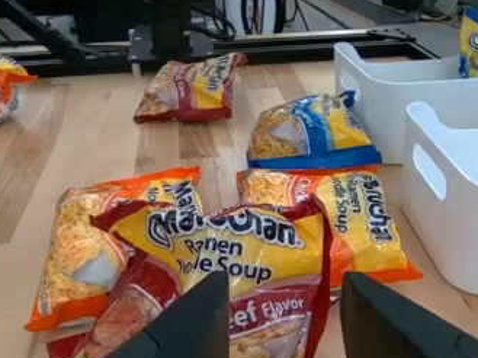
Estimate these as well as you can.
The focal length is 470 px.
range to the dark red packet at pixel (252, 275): 222 millimeters
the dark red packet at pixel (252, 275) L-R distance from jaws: Left: 7 millimeters
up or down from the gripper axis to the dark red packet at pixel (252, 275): Down
